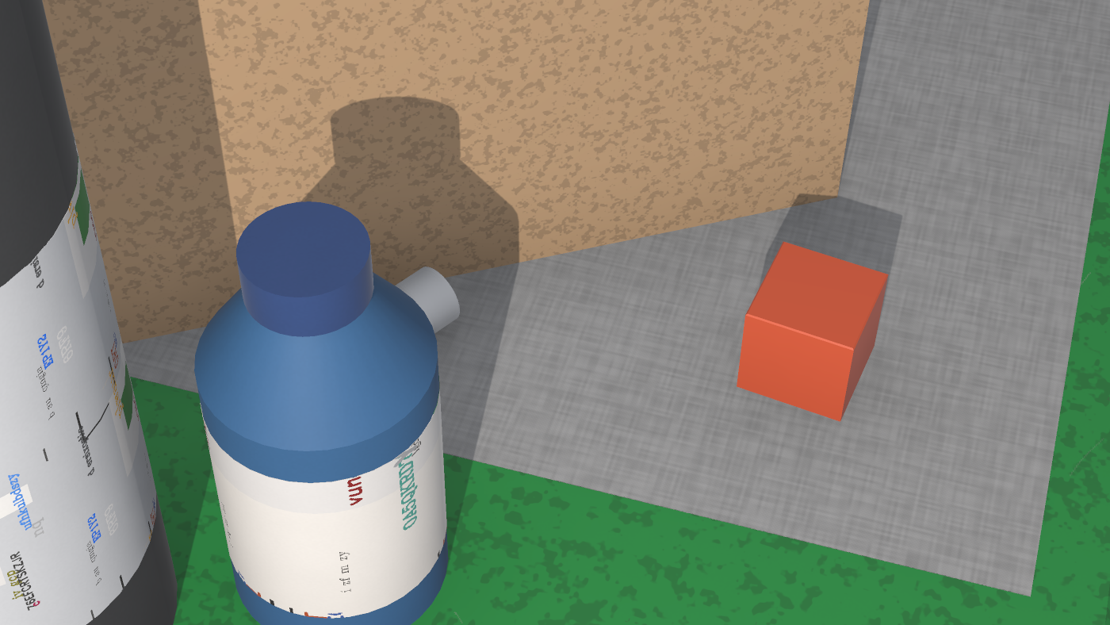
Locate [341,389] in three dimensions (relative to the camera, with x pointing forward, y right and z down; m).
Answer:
(0.443, -0.049, 0.018)

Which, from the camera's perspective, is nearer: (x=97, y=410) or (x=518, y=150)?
(x=97, y=410)

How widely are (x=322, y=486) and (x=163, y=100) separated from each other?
0.124m

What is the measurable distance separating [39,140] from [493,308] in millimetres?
229

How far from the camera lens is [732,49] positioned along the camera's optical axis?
1.843 ft

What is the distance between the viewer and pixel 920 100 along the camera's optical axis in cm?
65.4

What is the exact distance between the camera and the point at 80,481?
1.424 ft

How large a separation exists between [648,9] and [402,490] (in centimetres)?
15.9

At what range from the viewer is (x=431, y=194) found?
1.867 ft

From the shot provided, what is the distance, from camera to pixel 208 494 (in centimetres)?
54.0

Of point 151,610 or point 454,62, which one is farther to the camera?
point 454,62

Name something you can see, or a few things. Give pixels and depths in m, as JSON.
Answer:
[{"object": "block", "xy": [811, 330], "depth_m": 0.541}]

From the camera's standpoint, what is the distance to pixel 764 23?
55.8 centimetres

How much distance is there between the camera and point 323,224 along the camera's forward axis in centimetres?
44.3

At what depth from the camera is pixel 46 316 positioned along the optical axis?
0.397 m

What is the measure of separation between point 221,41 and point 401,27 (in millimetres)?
48

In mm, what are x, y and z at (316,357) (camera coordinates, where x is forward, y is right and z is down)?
(440, -54, 10)
